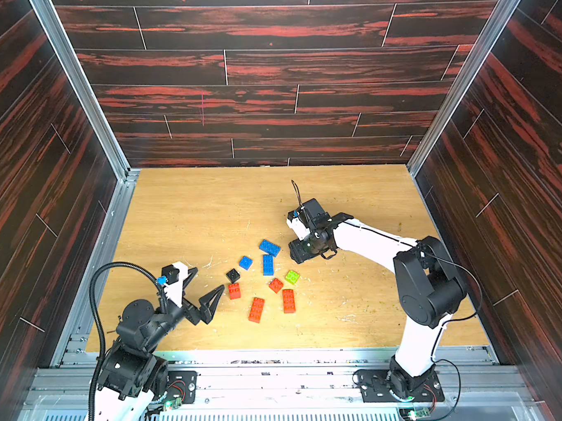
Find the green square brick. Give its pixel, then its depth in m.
(291, 276), 0.924 m
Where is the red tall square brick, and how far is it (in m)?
(235, 289), 0.879 m
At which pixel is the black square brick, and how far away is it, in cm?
(232, 275), 92.4 cm
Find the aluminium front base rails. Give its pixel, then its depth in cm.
(233, 384), 76.2 cm
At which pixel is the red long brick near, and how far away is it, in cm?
(254, 315), 85.0 cm
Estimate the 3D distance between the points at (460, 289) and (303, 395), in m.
0.459
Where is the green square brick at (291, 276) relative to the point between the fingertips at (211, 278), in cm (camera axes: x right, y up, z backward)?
22.1, -4.2, -18.3
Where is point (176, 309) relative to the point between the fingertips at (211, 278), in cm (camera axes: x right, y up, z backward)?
-6.3, -4.5, 8.5
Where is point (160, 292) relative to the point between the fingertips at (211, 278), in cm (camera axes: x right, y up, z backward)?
-9.1, -0.1, 10.9
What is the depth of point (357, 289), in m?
0.920
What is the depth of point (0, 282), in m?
0.662
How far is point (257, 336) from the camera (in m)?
0.840
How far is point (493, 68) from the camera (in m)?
0.839
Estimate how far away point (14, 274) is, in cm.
70.5
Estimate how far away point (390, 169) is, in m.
1.227
